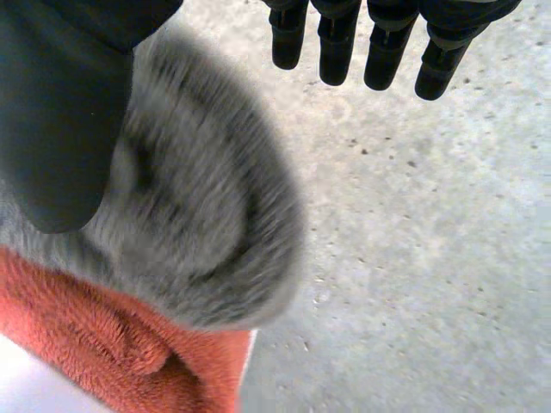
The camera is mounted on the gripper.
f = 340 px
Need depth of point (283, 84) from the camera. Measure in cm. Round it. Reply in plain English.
From the viewpoint of this photo, point (283, 84) is 52 centimetres away.

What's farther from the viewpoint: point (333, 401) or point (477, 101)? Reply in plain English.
Of point (333, 401) and point (477, 101), the more distant from the viewpoint is point (333, 401).

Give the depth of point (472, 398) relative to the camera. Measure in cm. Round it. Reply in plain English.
Point (472, 398) has a depth from the camera of 55 centimetres.

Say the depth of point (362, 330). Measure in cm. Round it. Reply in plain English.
Relative to the camera, point (362, 330) sits at a depth of 55 centimetres.

